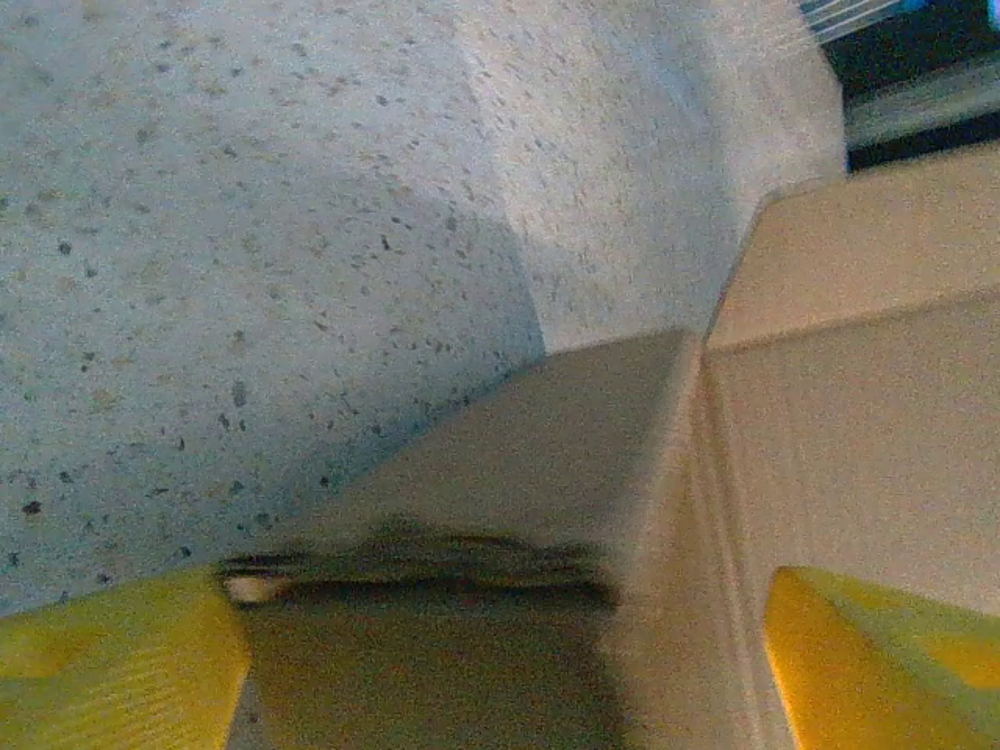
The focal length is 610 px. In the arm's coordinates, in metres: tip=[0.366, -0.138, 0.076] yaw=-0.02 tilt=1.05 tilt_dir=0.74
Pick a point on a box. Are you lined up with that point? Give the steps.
Box: pixel (636, 464)
Going straight down, the gripper lands at: (274, 558)
Error right in the image: about 0.016 m
Error up in the image: about 0.020 m
Image right, in the arm's axes = (cos(yaw), sin(yaw)) = (cos(-0.02), sin(-0.02)) = (1.000, -0.020)
Image up, in the arm's axes = (-sin(yaw), cos(yaw)) = (0.020, 1.000)
Move = error right * image right + error up * image up = 0.016 * (1.000, -0.020) + 0.020 * (0.020, 1.000) = (0.016, 0.020) m
New position = tip + move = (0.366, -0.138) + (0.016, 0.020) = (0.382, -0.118) m
Distance to move = sqrt(0.016^2 + 0.020^2) = 0.026 m
Lined up (within 0.02 m)? 0.026 >= 0.02, so no
